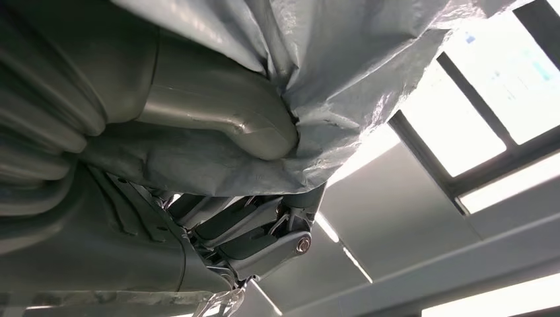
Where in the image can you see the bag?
(343, 86)

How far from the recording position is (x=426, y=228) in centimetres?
256.4

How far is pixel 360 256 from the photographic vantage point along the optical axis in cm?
290.2

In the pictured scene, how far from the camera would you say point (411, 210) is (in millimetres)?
2569
